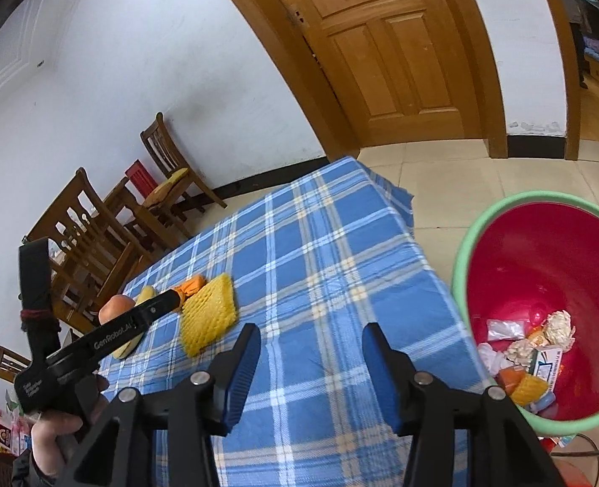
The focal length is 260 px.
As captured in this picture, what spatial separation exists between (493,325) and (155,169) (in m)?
2.413

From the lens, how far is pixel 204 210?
215.1 centimetres

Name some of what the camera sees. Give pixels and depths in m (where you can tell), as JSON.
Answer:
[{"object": "net", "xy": [208, 315]}, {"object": "peel", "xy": [191, 285], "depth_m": 0.313}]

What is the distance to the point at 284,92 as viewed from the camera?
118.0 cm

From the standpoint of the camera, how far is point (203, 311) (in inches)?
10.65

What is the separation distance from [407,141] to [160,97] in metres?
1.640

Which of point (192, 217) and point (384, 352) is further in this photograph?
point (192, 217)

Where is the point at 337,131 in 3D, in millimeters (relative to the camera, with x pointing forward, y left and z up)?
(1338, -206, 627)

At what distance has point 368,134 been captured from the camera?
1437 millimetres

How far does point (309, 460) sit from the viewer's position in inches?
5.10

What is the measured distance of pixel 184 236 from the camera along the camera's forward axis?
66.62 inches

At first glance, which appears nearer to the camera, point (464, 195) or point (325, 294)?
point (325, 294)

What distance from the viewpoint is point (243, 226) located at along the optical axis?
38.5 centimetres

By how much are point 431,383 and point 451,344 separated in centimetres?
9.8

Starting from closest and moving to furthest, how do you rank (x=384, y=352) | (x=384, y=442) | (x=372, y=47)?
(x=384, y=352)
(x=384, y=442)
(x=372, y=47)

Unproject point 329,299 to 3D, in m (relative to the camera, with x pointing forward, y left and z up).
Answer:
(0.220, -0.026, -0.049)

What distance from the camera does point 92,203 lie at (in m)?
0.852

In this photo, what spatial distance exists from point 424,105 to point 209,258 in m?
1.346
